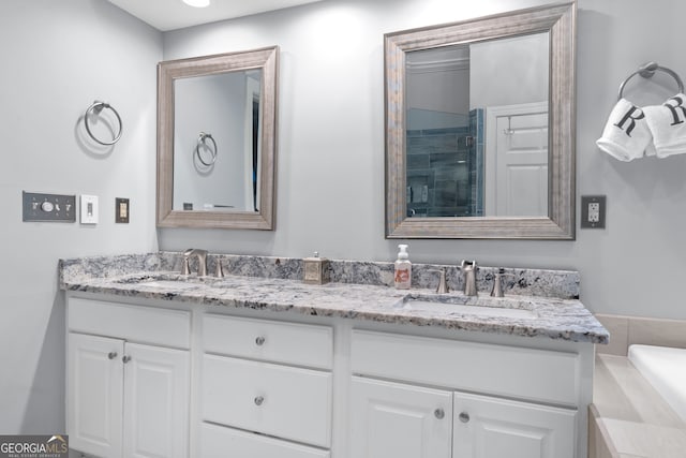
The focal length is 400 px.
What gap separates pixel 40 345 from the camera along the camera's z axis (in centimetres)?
170

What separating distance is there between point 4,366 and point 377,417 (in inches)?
58.4

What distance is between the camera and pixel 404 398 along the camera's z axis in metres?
1.22

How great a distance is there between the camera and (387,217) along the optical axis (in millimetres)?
1781

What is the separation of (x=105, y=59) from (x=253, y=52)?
71 centimetres

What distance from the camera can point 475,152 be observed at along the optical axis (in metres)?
1.64

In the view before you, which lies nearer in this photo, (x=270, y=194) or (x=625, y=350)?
(x=625, y=350)

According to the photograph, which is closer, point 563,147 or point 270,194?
point 563,147

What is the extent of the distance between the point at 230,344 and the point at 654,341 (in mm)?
1508

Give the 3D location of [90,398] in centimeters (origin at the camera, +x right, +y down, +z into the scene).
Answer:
(-107, 72, 170)

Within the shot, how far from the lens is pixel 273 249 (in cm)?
201

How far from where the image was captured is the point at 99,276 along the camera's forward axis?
1896 mm

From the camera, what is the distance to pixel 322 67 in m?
1.92

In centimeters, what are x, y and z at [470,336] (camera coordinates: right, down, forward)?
(37, 32, 118)

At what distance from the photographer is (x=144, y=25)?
2145 mm

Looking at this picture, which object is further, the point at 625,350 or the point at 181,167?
the point at 181,167

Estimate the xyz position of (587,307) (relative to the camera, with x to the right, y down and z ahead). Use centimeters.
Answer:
(93, 30, 152)

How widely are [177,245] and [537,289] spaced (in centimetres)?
180

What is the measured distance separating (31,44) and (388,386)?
6.34 ft

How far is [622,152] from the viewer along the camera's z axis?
55.4 inches

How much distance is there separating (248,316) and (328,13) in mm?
1445
